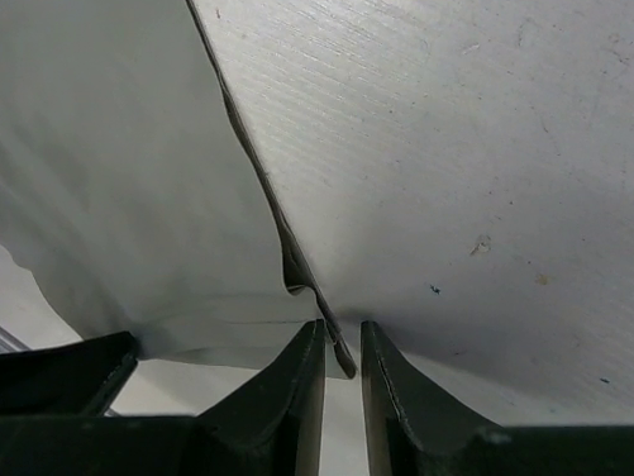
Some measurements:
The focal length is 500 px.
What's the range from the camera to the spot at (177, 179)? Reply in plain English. The z-distance from the camera to the spot at (177, 179) is 156 millimeters.
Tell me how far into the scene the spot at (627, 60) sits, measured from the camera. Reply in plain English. In this image, the depth of the spot at (627, 60) is roughly 78 millimeters.
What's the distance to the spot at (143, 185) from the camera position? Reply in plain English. The distance from the camera to the spot at (143, 185) comes out to 166 millimeters.
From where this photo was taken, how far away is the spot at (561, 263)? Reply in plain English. In camera coordinates, the spot at (561, 263) has a depth of 105 millimeters.
